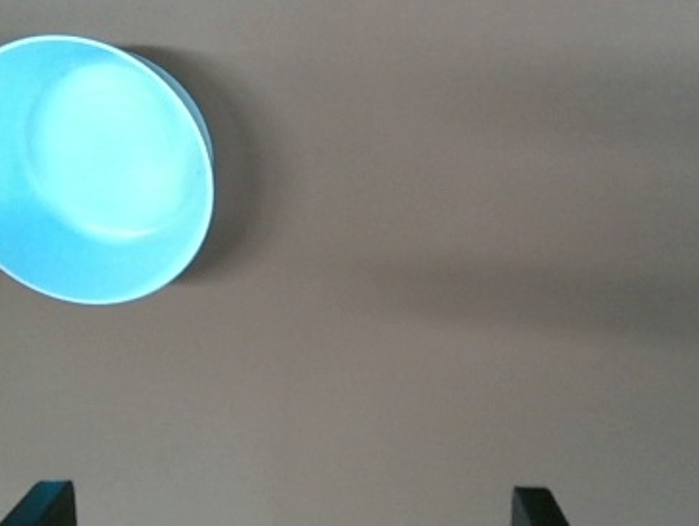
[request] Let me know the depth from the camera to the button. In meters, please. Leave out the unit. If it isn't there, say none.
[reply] none
